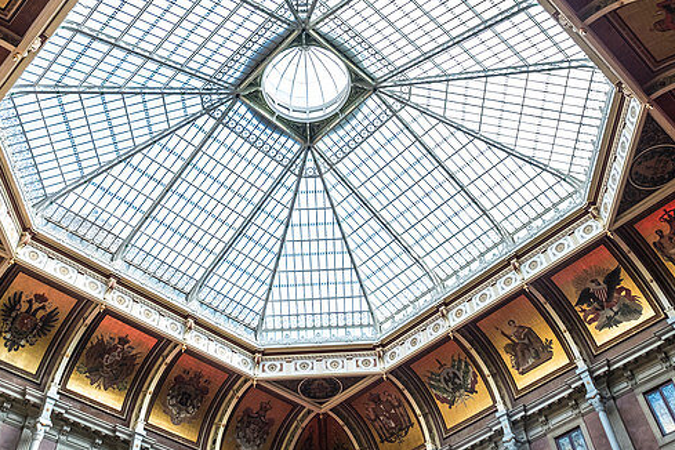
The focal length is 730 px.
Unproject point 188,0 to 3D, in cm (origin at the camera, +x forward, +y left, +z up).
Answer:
(2154, 454, 684)

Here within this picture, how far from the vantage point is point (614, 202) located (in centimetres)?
2184

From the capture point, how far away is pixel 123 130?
957 inches

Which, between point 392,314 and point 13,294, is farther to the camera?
point 392,314

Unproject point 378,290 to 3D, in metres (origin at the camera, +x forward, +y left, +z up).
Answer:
(28.63, -1.58, -2.42)

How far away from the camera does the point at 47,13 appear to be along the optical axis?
56.2 ft

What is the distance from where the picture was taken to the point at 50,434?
2260cm

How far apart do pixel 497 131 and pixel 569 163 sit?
2.57 meters

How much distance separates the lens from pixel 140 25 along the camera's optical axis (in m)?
21.8

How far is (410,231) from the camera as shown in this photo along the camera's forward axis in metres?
27.6

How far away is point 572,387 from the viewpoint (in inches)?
898

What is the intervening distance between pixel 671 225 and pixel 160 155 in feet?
54.3

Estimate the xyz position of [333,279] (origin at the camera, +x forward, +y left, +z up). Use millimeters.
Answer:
(29049, 181, -2034)

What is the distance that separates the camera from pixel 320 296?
29.2m

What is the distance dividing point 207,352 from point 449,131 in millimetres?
11412

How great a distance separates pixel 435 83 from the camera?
963 inches

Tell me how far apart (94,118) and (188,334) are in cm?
808

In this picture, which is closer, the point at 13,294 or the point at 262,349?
the point at 13,294

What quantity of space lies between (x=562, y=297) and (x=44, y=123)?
17.4 meters

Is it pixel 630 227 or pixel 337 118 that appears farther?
pixel 337 118

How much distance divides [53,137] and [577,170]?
17.1 m
